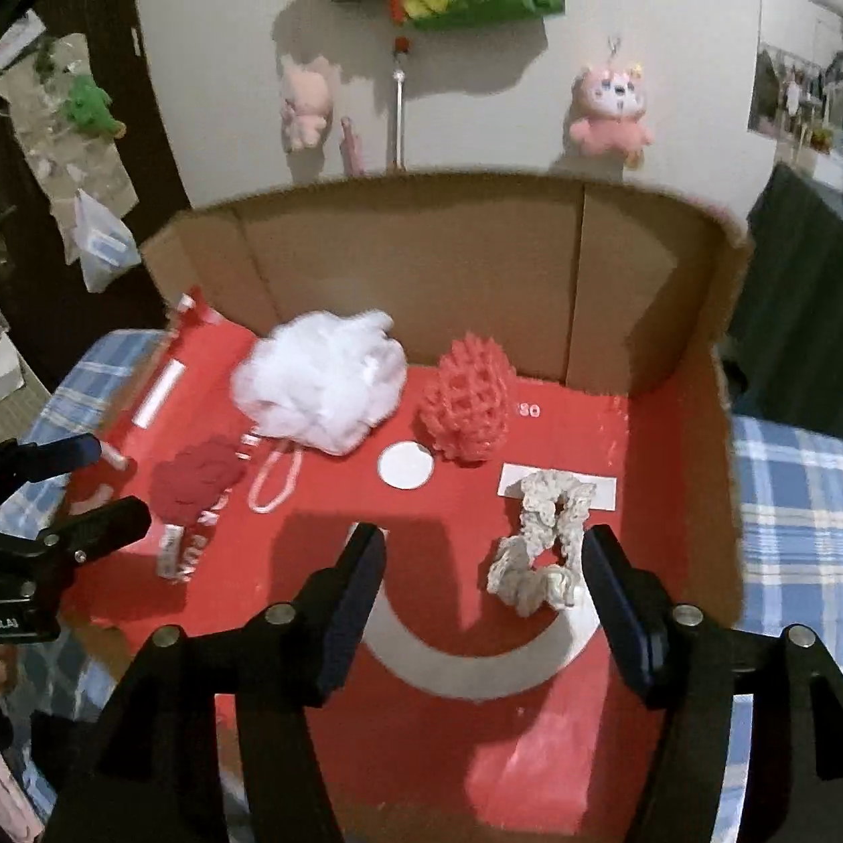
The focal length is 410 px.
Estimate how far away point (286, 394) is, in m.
0.20
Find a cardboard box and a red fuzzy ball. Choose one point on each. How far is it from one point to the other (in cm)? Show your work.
Cardboard box: pixel (604, 288), depth ≈ 20.1 cm
Red fuzzy ball: pixel (467, 403), depth ≈ 19.3 cm
Gap across the image ≈ 9.4 cm
Depth gap = 20.1 - 19.3 = 0.8 cm
Total distance = √(gap across the image² + depth gap²) = √(9.4² + 0.8²) = 9.4 cm
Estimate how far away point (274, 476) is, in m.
0.24
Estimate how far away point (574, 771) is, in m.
0.13
